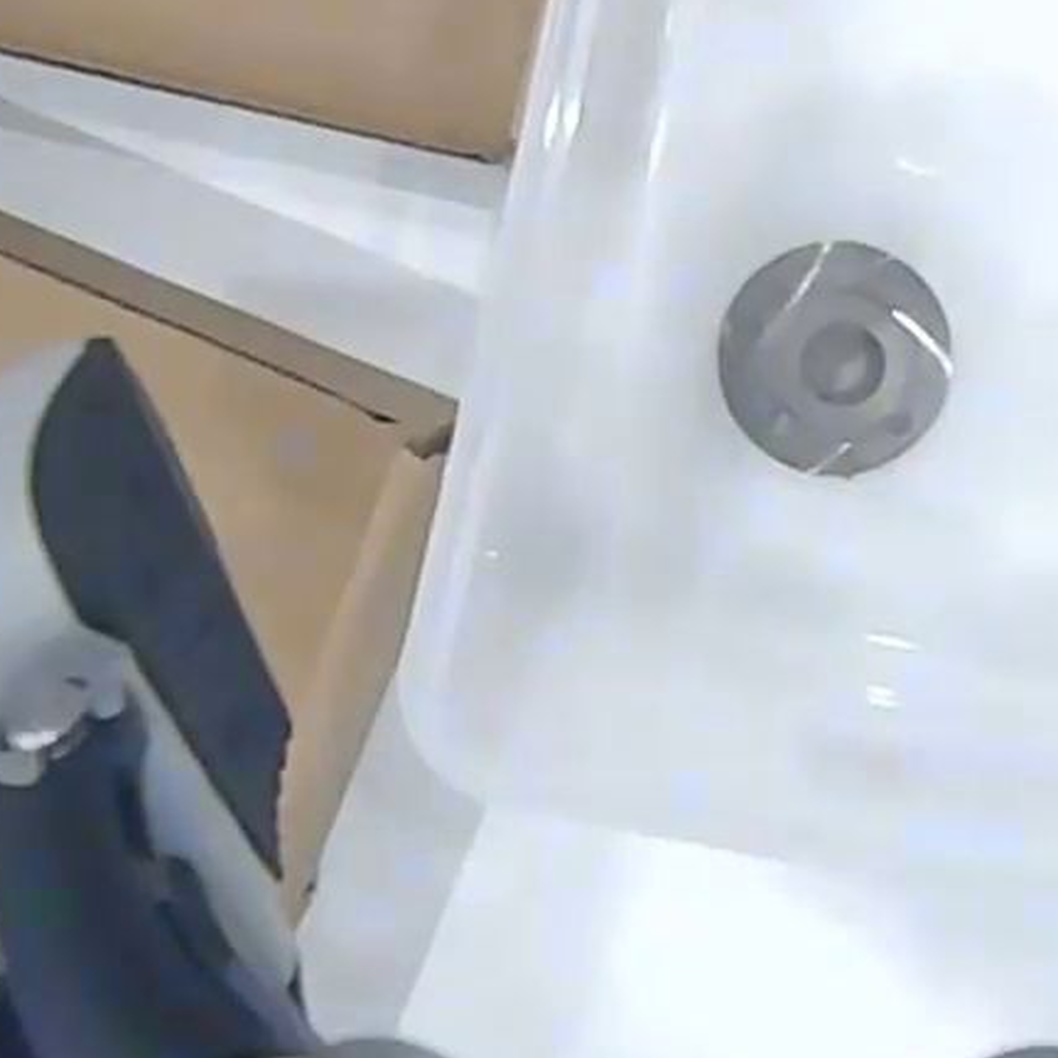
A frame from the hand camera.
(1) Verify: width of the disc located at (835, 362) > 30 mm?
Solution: Yep
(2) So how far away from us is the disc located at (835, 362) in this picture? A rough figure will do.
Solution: I'd say 268 mm.
